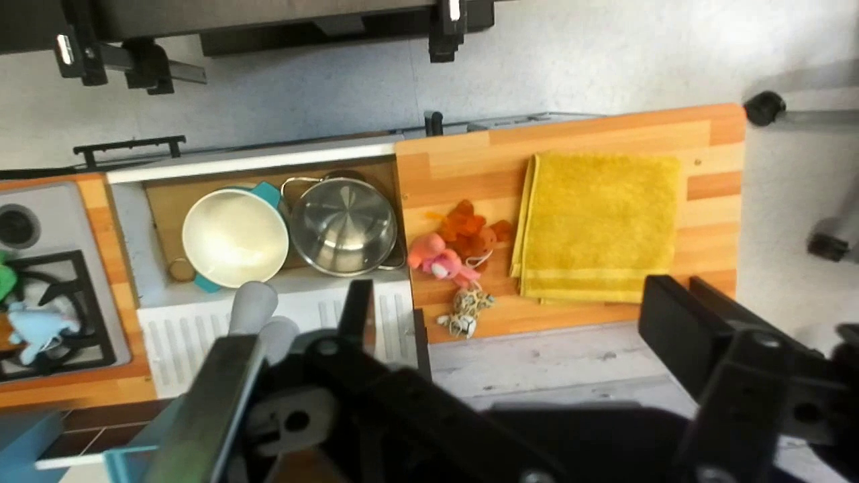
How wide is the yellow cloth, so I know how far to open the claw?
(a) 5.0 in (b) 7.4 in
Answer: (b) 7.4 in
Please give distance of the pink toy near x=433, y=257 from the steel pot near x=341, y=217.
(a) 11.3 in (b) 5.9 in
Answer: (b) 5.9 in
